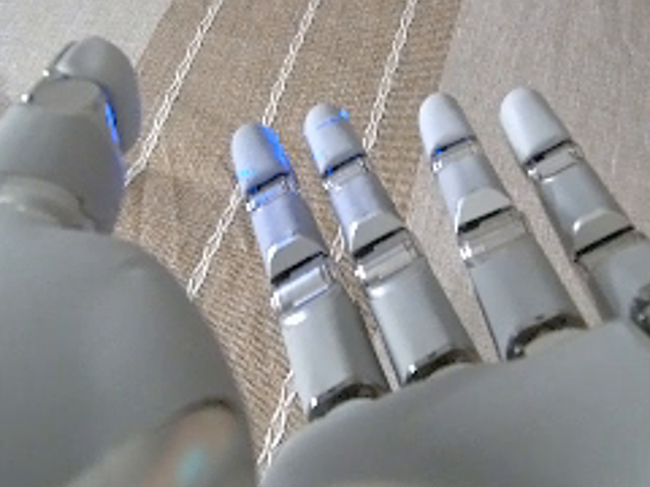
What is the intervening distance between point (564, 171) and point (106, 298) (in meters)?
0.106

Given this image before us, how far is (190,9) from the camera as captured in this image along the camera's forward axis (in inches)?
27.15

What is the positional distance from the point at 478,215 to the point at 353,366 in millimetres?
40

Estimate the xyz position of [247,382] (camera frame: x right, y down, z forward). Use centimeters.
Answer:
(-6.1, 10.4, 50.4)

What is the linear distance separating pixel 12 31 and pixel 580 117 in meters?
0.627

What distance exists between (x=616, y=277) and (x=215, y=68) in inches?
23.62

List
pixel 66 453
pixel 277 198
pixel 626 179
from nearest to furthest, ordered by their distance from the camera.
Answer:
pixel 66 453 → pixel 277 198 → pixel 626 179

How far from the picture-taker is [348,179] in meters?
0.147

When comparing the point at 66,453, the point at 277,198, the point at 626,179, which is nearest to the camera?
the point at 66,453

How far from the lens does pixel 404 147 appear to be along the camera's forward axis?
1.931ft

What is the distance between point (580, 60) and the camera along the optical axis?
60.5cm

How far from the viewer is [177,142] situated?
2.026 ft

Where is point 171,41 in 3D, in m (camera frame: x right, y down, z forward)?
(-0.167, -0.207, 0.673)

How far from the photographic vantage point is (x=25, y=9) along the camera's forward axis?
711mm

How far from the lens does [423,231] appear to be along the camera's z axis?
552 millimetres

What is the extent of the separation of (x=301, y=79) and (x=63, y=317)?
1.974 ft

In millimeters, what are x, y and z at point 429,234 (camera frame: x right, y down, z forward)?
(98, -9, 550)

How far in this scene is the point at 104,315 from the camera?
5.6 cm

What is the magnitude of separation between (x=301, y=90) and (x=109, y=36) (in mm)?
232

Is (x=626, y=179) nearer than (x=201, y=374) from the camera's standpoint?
No

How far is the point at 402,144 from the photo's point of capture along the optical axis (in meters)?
0.590

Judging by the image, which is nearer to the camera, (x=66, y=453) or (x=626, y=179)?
(x=66, y=453)
